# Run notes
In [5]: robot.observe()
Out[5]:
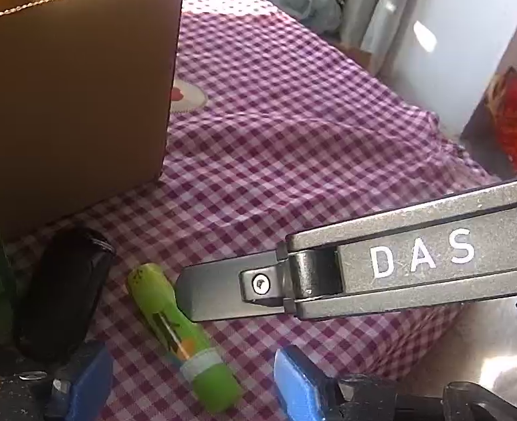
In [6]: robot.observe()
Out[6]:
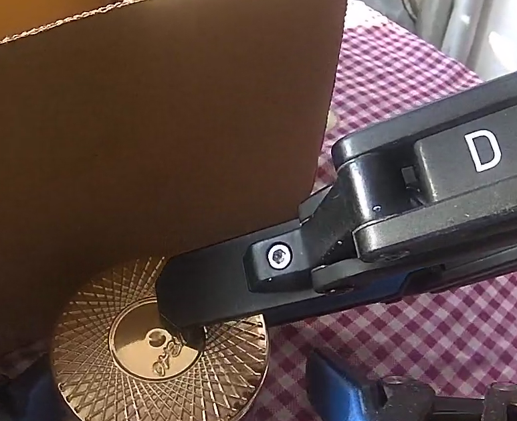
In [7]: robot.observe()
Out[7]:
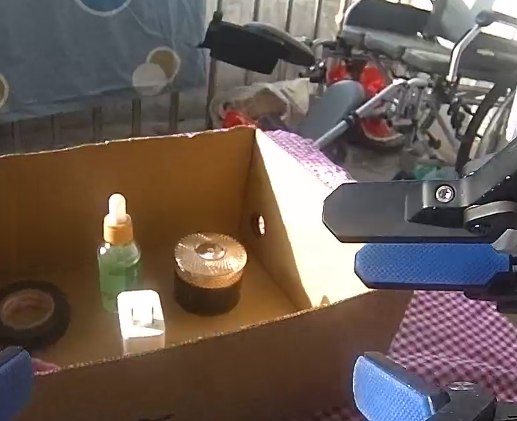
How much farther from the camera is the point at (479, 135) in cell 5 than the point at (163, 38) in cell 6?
99.7 centimeters.
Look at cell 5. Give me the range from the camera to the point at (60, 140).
Approximately 17.4 centimeters.
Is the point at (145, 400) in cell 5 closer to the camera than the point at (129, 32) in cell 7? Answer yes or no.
Yes.
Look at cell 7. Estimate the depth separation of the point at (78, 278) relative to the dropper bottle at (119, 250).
Approximately 5.2 centimeters.
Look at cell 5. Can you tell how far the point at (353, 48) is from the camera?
Approximately 107.5 centimeters.
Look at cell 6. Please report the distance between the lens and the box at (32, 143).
Approximately 10.3 centimeters.
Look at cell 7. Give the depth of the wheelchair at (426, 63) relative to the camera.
Approximately 118.9 centimeters.
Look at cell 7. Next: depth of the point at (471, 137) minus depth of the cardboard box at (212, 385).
Approximately 104.0 centimeters.
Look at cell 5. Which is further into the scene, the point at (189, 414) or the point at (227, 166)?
The point at (227, 166).
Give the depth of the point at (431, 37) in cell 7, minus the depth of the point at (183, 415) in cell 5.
145.3 centimeters.
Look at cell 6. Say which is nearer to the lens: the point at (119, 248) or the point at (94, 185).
The point at (94, 185).
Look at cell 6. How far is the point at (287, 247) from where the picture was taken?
Approximately 10.1 centimeters.
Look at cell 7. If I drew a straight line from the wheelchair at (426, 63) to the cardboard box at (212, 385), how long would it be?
Approximately 115.4 centimeters.
